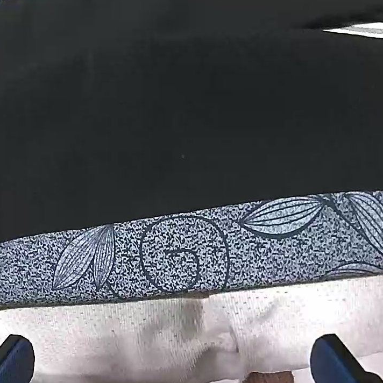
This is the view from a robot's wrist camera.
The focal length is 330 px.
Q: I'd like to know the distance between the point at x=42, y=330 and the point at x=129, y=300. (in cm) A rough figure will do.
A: 7 cm
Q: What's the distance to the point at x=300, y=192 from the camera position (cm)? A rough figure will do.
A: 18 cm
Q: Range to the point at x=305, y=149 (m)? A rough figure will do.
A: 0.18 m
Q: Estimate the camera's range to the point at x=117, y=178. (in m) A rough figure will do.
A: 0.19 m
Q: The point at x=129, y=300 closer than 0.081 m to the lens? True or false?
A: false
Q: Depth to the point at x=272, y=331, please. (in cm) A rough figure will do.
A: 19 cm
